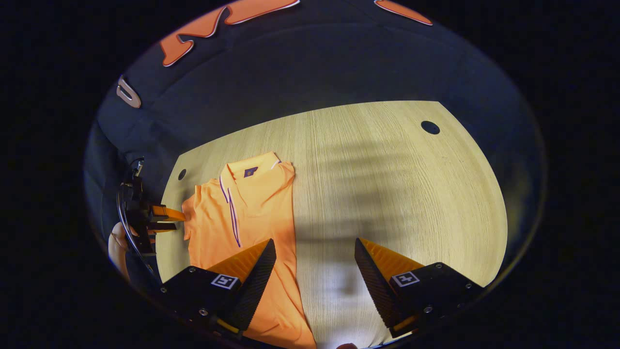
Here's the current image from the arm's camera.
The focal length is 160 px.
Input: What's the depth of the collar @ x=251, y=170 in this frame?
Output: 0.355 m
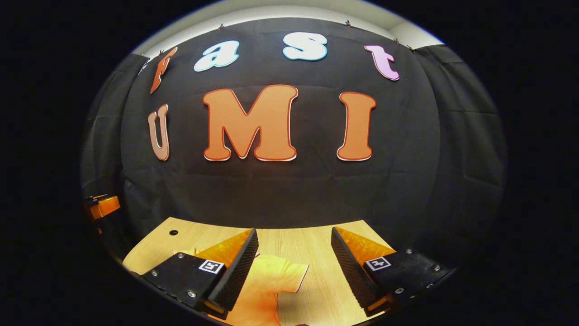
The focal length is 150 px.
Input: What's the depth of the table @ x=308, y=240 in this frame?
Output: 0.519 m
